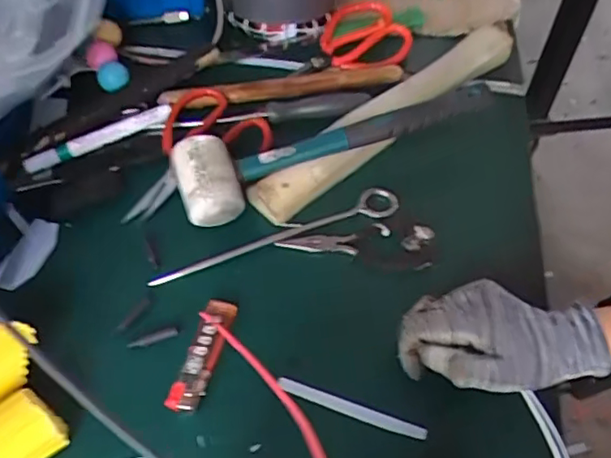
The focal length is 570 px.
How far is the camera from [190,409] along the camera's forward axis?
397 mm

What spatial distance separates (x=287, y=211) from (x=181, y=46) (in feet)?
0.915

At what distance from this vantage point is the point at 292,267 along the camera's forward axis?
0.474 metres

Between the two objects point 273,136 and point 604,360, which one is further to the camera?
point 273,136

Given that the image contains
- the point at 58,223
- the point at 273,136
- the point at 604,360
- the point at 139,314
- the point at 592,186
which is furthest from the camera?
the point at 592,186

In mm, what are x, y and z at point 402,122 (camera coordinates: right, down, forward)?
(88, -97, 515)

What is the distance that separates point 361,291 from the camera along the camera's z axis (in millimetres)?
464

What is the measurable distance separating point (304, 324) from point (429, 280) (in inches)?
4.28

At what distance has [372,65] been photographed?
0.623m

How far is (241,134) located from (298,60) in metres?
0.172

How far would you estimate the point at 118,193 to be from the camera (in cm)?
51.6

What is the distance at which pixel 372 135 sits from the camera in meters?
0.515

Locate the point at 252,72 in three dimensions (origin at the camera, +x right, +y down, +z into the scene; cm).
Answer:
(-5.6, -16.7, 60.6)

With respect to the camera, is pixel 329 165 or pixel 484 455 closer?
pixel 484 455

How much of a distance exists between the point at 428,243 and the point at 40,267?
1.070ft

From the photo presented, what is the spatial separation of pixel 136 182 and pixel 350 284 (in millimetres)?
215

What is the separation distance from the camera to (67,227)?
49.5cm

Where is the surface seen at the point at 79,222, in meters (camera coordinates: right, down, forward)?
(-0.200, -0.006, 0.507)

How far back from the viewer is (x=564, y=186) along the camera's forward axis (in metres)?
1.488

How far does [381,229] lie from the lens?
49.2 cm

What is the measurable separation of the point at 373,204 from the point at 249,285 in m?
0.135

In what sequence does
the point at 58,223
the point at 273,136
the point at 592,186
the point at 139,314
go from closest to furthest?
1. the point at 139,314
2. the point at 58,223
3. the point at 273,136
4. the point at 592,186

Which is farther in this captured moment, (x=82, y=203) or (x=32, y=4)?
(x=82, y=203)
